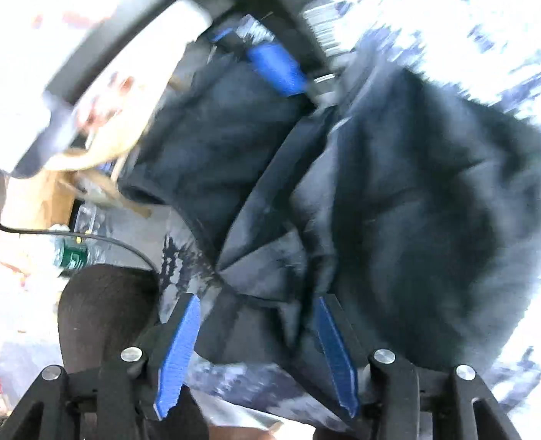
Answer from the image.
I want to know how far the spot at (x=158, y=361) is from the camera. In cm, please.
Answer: About 6.4 centimeters
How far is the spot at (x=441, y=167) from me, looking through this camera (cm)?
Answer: About 16.6 centimeters
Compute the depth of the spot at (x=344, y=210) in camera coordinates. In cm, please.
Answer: About 20.0 centimeters
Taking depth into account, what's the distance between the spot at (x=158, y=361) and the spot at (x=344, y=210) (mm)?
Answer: About 178 millimeters
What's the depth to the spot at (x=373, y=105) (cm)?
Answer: About 20.6 centimeters
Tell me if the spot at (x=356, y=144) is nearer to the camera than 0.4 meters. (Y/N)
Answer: Y
